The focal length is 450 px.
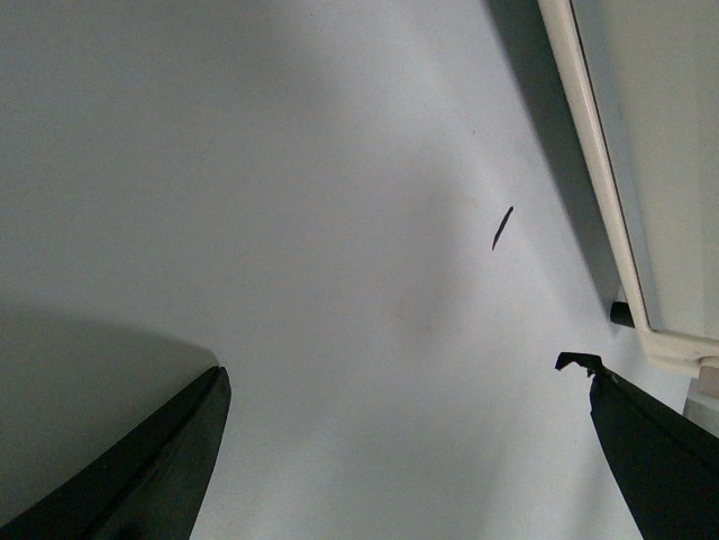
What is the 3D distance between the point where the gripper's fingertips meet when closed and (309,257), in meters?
0.037

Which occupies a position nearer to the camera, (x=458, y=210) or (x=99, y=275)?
(x=99, y=275)

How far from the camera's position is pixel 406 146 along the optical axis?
13.6 cm

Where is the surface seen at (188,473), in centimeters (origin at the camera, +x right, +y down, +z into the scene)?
(-3.1, 3.5, 8.0)

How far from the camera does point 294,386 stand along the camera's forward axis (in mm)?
117

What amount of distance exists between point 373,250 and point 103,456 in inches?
3.32

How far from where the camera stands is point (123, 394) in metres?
0.088

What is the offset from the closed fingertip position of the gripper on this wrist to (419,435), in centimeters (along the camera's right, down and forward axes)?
(1.3, 3.7, 6.2)

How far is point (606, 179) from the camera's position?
0.561 ft

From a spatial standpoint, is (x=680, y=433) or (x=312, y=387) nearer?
(x=680, y=433)

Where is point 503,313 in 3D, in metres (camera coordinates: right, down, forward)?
(0.064, 0.016, 0.199)

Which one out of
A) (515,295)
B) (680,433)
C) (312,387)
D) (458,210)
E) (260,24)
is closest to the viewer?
(680,433)

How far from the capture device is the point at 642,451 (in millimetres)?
82

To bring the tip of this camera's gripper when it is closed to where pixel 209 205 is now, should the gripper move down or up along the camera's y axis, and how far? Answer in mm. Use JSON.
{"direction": "up", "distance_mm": 36}

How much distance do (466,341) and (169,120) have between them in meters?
0.135

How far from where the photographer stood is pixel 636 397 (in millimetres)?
85

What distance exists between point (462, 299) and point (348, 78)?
3.62 inches

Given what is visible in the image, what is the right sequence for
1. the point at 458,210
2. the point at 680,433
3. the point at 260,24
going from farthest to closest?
the point at 458,210 → the point at 260,24 → the point at 680,433

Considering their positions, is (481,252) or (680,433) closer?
(680,433)

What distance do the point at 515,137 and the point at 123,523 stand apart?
177 mm

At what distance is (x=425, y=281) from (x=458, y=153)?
47 millimetres

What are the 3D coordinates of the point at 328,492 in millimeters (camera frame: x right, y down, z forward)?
(-9, 63, 130)

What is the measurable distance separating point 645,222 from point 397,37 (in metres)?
0.133

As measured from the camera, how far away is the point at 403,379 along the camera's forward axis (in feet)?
0.496

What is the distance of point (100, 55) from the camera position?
7.7 centimetres

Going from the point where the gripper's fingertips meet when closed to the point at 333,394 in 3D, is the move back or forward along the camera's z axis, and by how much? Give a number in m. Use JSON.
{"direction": "forward", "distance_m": 0.025}

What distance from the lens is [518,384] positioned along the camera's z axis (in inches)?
8.78
